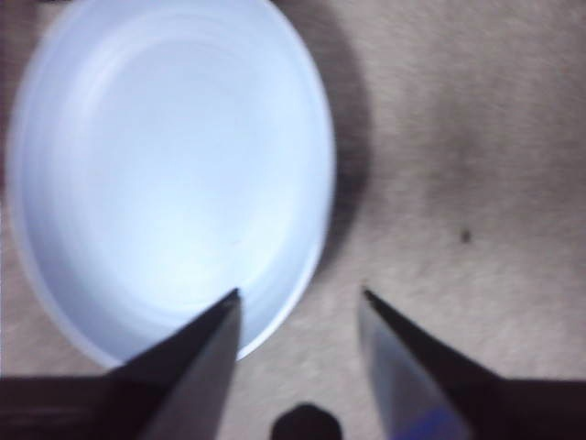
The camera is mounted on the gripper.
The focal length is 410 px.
**Question:** Length of the straight line joining the point at (524, 201) and the point at (178, 107)? In m, please. Reply in plain English.
**Answer:** Straight-line distance, the point at (524, 201) to the point at (178, 107): 0.175 metres.

**Question:** Taking depth into account, what's the distance between the point at (72, 310) and the point at (439, 385)? In m, please. Answer in a sentence.
**Answer:** The real-world distance between the point at (72, 310) and the point at (439, 385) is approximately 0.215 metres.

**Question:** What distance separates the point at (396, 340) from the point at (271, 365)? In m, please. Answer in a sentence.
**Answer:** In the real scene, the point at (396, 340) and the point at (271, 365) are separated by 0.131 metres, point to point.

**Question:** camera to the point at (524, 201) longer than camera to the point at (396, 340)? Write 1 for yes and 0 for no.
**Answer:** 1

**Question:** Compute the depth of the point at (178, 107) in camera coordinates. In m, please. Answer in a sentence.
**Answer:** The camera is separated from the point at (178, 107) by 0.226 metres.

**Question:** How much farther away does the point at (355, 370) sit than the point at (439, 385)? In m, please. Answer in a sentence.
**Answer:** The camera's distance to the point at (355, 370) is greater than its distance to the point at (439, 385) by 0.117 metres.

